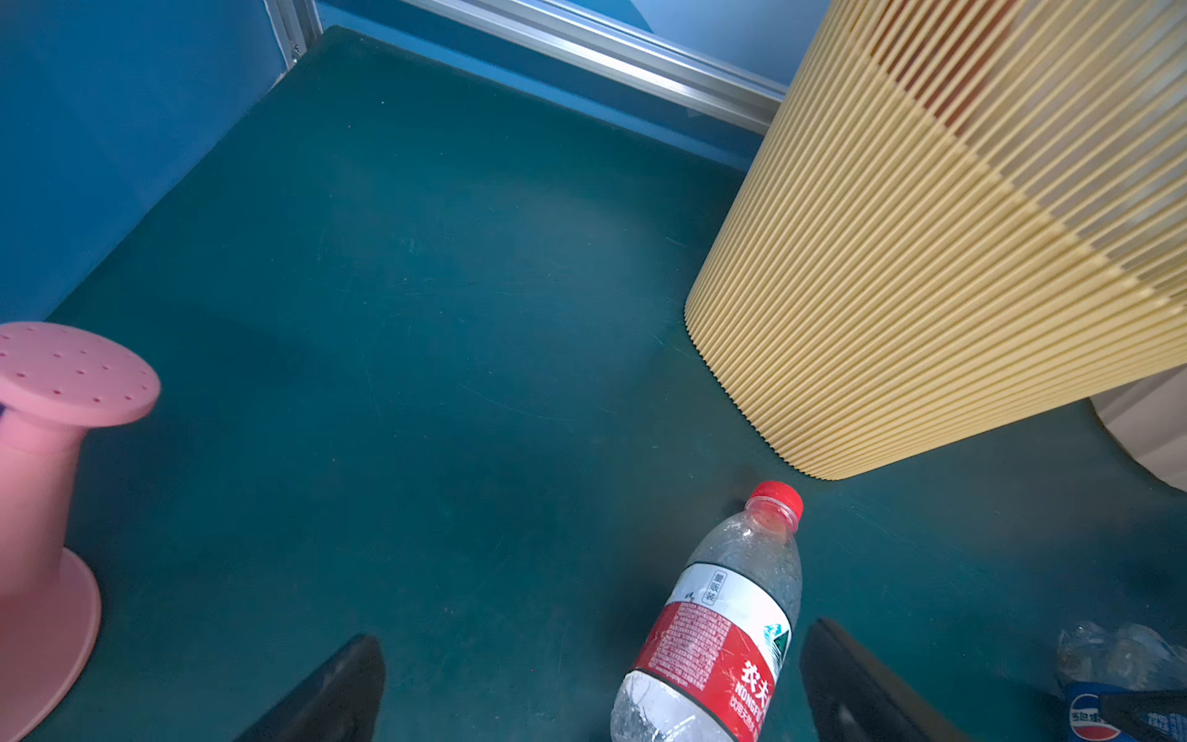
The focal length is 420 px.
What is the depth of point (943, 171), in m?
0.167
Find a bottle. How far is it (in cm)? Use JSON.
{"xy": [698, 686], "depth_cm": 18.0}
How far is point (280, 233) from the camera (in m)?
0.304
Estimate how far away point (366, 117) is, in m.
0.370
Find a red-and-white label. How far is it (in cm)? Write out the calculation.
Pixel: (719, 640)
Edge pixels: (696, 700), (756, 585)
Size in the image = √((756 - 696)² + (700 - 585)²) = 130 px
True size ≈ 5.9 cm
Depth = focal length · true size / size in the image = 420 · 5.9 / 130 = 19.1 cm
